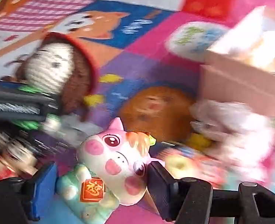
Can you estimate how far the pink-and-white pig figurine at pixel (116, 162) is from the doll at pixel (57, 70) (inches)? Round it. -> 6 inches
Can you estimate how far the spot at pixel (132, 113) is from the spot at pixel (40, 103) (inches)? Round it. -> 4 inches
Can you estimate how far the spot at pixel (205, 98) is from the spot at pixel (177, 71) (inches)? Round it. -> 3 inches
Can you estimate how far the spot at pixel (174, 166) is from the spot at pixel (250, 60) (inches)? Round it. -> 5 inches
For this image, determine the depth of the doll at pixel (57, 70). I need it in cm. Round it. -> 24 centimetres
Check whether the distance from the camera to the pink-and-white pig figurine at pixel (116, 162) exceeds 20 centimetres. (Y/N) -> N
